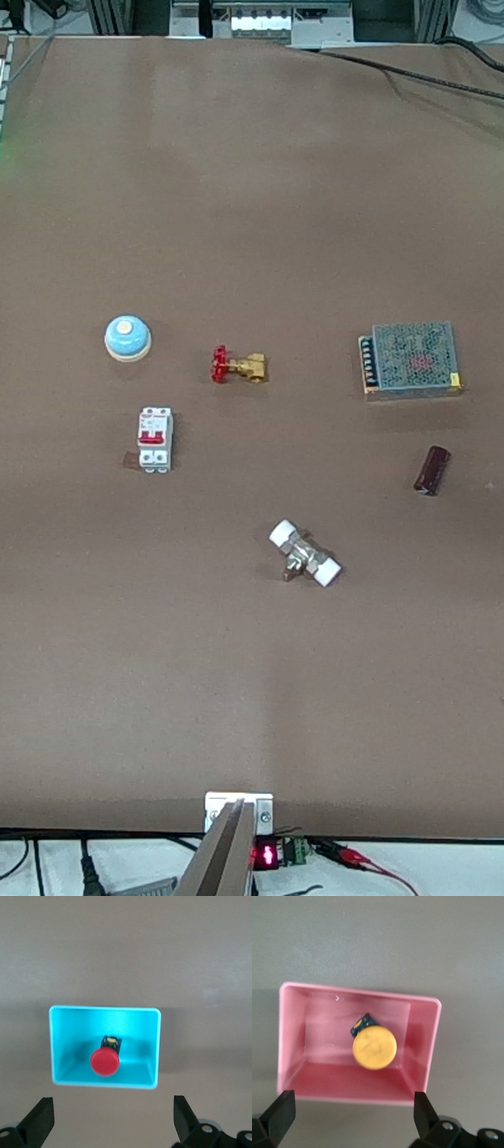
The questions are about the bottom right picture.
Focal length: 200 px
### depth from camera for the pink bin located at (295, 1069)
(in centimetres) Tell me briefly.
Looks like 22.3 centimeters.

### depth from camera for the yellow button located at (375, 1048)
(in centimetres) Tell me briefly.
Looks like 17.3 centimeters.

### depth from camera for point (345, 1103)
(in centimetres) Tell me briefly.
Looks like 27.0 centimeters.

### depth from camera for point (460, 994)
(in centimetres) Tell me briefly.
Looks like 26.0 centimeters.

### depth from camera for point (368, 906)
(in centimetres) Tell me briefly.
Looks like 22.7 centimeters.

### depth from camera for point (485, 1007)
(in centimetres) Tell me briefly.
Looks like 26.8 centimeters.

### Checking: how far is point (334, 979) from my camera right now in centimetres? Tell me briefly.
Roughly 23.7 centimeters from the viewpoint.

### Calculate the distance from the yellow button located at (375, 1048) to the pink bin located at (295, 1069). (in centimetres) Tell me briefly.
About 10.7 centimeters.

